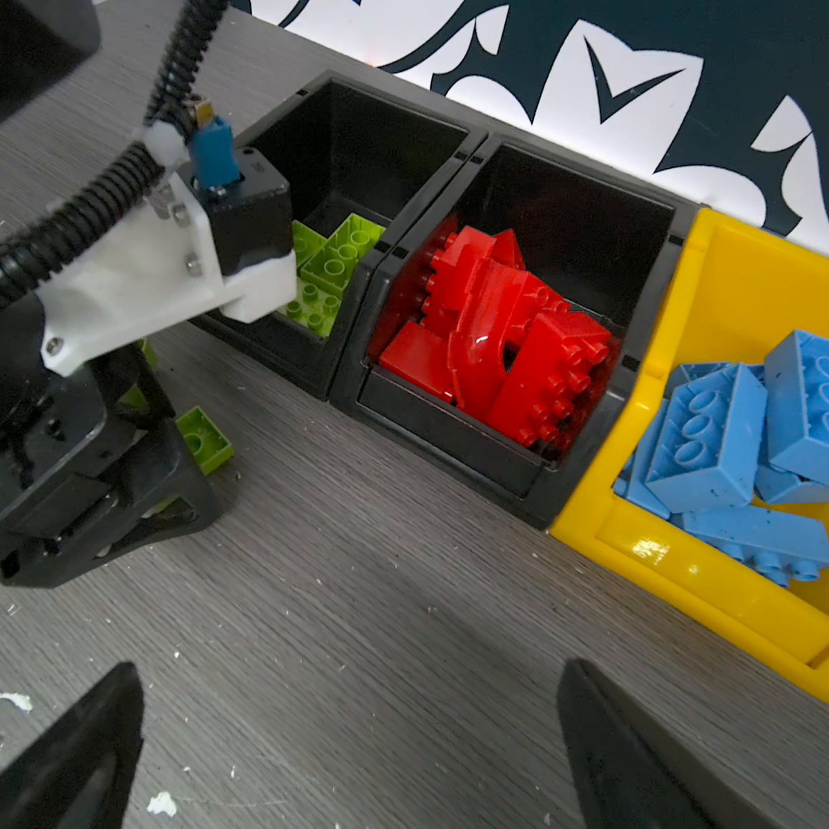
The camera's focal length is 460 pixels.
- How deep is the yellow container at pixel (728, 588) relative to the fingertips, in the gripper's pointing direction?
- About 73 mm, forward only.
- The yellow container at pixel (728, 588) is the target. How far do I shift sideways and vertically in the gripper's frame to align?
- Shift 141 mm right and 49 mm down.
